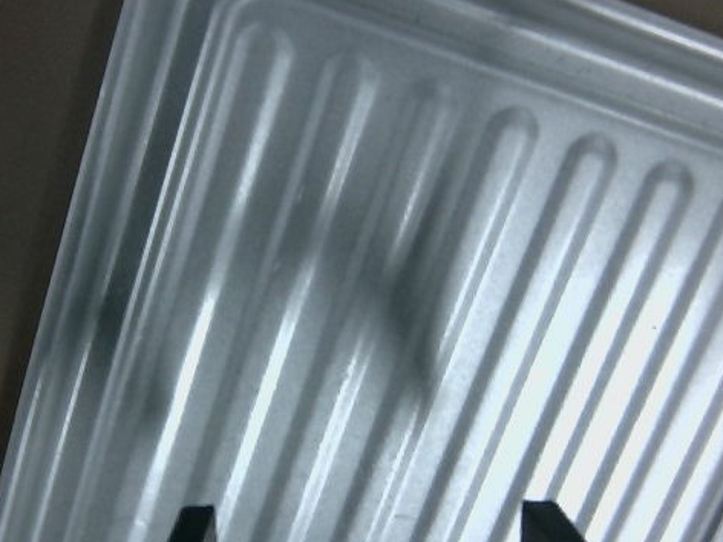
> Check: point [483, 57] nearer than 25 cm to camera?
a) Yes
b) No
a
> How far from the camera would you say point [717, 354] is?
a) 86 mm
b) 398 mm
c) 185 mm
c
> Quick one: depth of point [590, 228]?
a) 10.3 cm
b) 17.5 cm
b
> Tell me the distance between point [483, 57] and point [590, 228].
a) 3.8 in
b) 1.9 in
b
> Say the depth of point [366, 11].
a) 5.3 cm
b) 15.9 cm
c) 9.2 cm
b
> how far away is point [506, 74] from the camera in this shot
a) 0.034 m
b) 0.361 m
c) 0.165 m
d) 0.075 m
c
